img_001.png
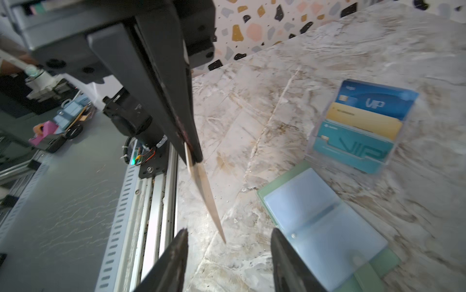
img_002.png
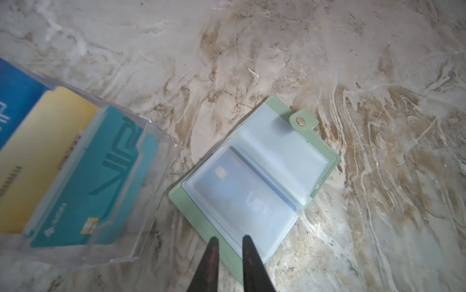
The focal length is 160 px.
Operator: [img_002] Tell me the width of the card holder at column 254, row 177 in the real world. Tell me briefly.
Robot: 9.8 cm, roughly.
